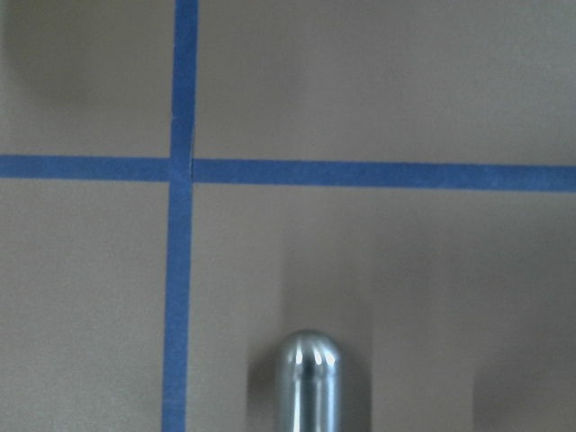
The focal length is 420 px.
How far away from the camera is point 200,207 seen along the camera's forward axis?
0.168m

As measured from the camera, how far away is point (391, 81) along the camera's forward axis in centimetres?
16.2

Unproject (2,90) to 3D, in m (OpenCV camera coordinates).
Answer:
(-0.122, -0.055, 0.178)

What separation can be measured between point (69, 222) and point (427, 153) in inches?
5.78

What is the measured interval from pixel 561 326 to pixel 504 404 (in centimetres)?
3.6

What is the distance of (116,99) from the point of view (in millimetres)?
173

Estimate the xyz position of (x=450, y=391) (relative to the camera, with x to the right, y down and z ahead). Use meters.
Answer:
(0.061, 0.065, 0.158)

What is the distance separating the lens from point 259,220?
0.545 feet

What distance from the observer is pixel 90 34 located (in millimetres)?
174

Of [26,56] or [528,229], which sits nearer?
[528,229]

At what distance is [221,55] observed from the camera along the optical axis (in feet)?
0.554

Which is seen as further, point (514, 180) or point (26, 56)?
point (26, 56)

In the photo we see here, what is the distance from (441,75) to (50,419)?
0.210 meters

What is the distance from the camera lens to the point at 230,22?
169mm

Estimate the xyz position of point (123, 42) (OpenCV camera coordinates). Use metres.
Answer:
(-0.068, -0.073, 0.173)

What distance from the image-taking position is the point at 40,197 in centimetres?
17.5

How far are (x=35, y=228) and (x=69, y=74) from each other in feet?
0.217

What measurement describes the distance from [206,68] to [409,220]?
101 millimetres

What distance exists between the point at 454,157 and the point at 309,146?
56 millimetres

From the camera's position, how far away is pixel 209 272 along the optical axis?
0.168 meters
